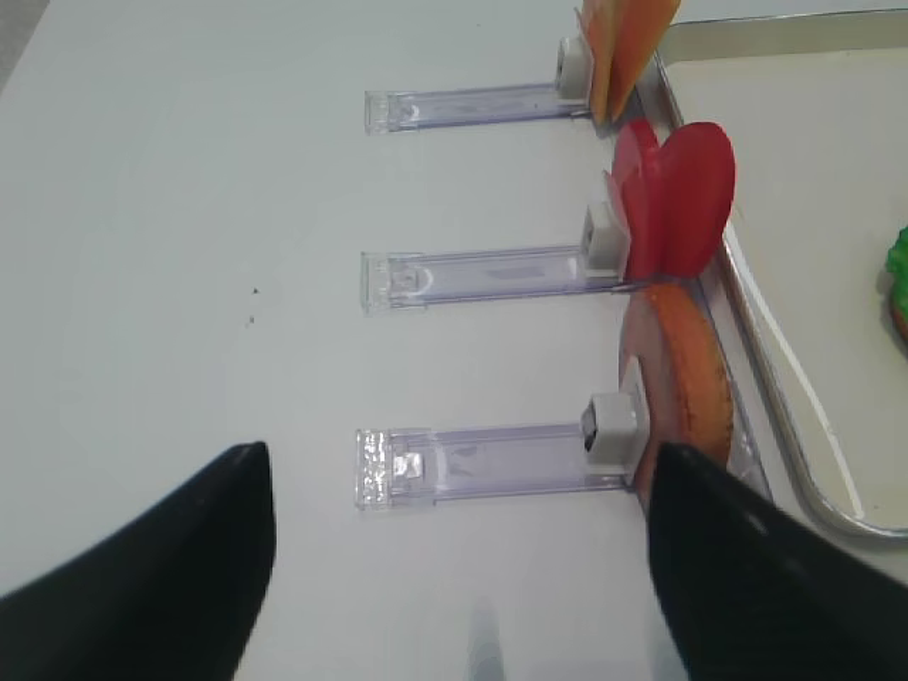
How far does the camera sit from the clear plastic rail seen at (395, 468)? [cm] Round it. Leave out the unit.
33
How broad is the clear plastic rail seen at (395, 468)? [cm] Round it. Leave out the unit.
3
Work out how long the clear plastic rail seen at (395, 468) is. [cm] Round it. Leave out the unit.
11
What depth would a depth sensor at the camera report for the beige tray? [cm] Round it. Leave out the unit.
46
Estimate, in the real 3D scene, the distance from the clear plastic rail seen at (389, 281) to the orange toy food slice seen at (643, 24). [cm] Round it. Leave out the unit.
21
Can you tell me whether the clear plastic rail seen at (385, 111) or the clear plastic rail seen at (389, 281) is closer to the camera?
clear plastic rail seen at (389, 281)
